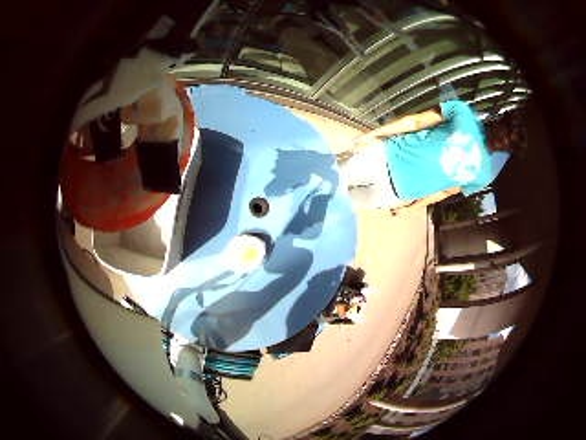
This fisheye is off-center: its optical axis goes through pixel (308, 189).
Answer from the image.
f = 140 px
the spot at pixel (332, 241) depth value (inches) = 25.2
the spot at pixel (281, 200) depth value (inches) = 20.5
the spot at pixel (376, 191) depth value (inches) = 30.1
the spot at pixel (345, 136) depth value (inches) = 90.3
